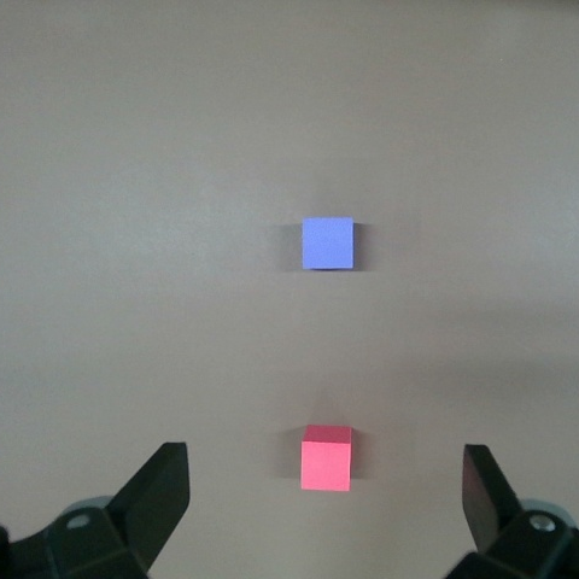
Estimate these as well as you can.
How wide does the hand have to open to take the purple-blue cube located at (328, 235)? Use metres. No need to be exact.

Probably around 0.06 m.

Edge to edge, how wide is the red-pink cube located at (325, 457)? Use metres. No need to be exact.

I'd say 0.06 m.

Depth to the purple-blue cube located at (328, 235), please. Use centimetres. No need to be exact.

56 cm from the camera.

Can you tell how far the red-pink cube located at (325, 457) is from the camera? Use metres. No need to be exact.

Looks like 0.58 m.

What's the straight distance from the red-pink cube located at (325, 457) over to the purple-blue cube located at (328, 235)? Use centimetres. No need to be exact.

They're about 27 cm apart.

